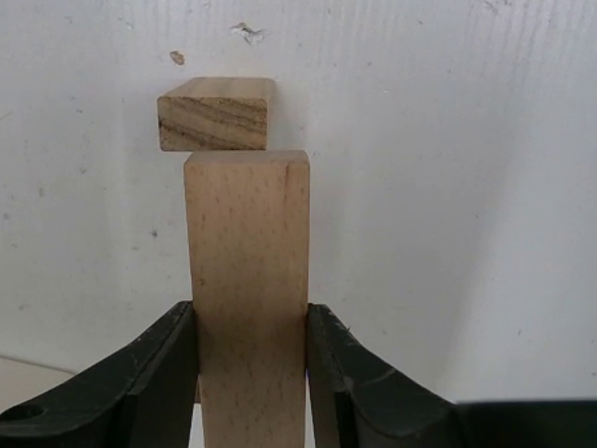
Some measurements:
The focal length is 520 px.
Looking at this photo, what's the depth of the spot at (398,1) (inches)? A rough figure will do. 7
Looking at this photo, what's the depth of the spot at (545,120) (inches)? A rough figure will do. 8
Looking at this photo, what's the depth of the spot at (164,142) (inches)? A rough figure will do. 6
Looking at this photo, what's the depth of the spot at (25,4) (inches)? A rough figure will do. 7
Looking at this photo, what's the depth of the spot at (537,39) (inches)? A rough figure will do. 8
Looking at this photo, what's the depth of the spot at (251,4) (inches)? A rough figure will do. 7
